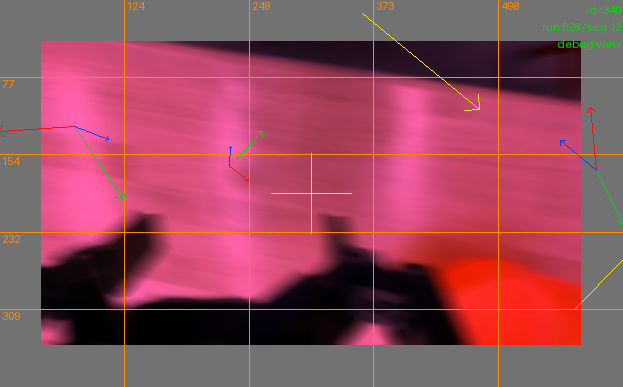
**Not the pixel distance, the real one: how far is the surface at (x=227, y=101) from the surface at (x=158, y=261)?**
~12.3 cm.

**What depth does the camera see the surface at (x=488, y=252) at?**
~18.5 cm.

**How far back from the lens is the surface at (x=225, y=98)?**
~18.3 cm.

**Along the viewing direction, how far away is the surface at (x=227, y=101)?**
~18.3 cm.

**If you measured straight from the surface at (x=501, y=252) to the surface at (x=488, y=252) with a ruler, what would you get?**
~0.7 cm.

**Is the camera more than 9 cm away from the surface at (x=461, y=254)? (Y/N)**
Y.

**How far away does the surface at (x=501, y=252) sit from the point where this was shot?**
~18.4 cm.

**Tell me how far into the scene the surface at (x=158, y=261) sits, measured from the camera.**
~21.9 cm.

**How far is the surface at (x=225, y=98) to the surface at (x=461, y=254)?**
~17.0 cm.

